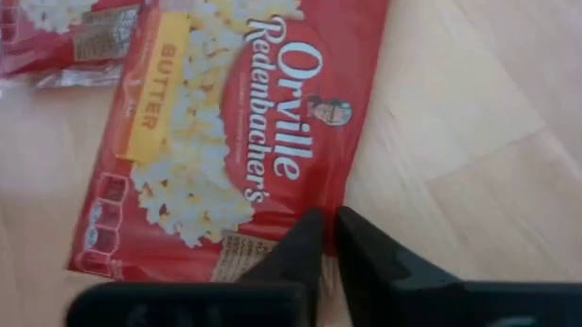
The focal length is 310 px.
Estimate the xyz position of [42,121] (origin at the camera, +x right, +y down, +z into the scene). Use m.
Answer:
(-0.125, -0.021, 0.153)

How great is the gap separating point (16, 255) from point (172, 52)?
0.395ft

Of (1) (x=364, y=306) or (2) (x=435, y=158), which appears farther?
(2) (x=435, y=158)

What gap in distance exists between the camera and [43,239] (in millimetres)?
140

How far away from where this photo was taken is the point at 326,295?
0.344 ft

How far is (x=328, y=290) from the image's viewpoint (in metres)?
0.105

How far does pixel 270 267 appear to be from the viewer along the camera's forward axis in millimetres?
63

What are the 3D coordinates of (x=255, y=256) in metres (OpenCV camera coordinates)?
(-0.012, 0.033, 0.105)

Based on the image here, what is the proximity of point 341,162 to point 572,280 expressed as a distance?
7.9cm

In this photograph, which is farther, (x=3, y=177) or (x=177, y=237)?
(x=3, y=177)

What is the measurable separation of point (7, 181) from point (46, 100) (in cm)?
4.5

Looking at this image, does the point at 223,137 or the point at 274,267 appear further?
the point at 223,137

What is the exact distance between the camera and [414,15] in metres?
0.120

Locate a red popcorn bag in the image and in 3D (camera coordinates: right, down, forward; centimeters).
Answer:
(229, 137), at (-2.2, -0.9, 11.1)

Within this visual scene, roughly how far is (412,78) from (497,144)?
0.038 meters

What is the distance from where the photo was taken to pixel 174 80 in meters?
0.117

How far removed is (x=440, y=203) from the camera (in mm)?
104

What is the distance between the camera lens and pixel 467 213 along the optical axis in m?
0.102
